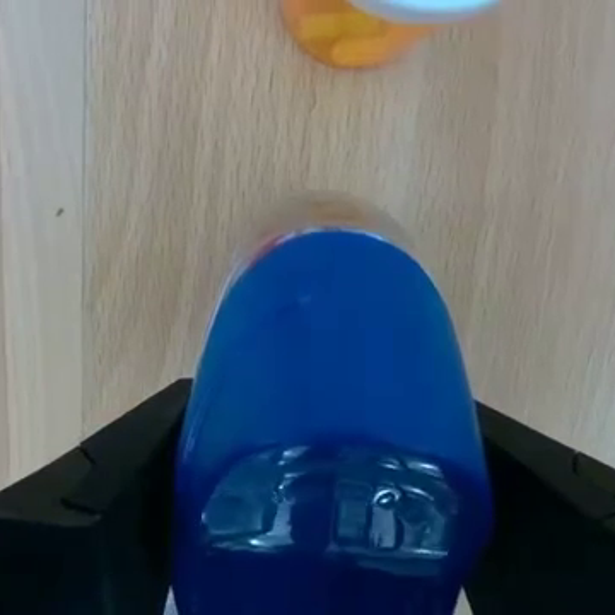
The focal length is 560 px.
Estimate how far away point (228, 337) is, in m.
0.080
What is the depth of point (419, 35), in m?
0.137
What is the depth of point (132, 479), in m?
0.067
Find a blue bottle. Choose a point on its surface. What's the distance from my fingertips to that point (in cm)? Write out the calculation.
Where the fingertips would meet: at (312, 409), depth ≈ 11.0 cm
Blue bottle: at (333, 429), depth ≈ 6.6 cm
Forward = object depth - fingertip depth = 6.6 - 11.0 = -4.4 cm
Right of the fingertips ≈ -0.1 cm
Down from the fingertips ≈ -0.5 cm
Distance = sqrt(forward^2 + right^2 + down^2) = sqrt((-4.4)^2 + (-0.1)^2 + (-0.5)^2) = 4.4 cm
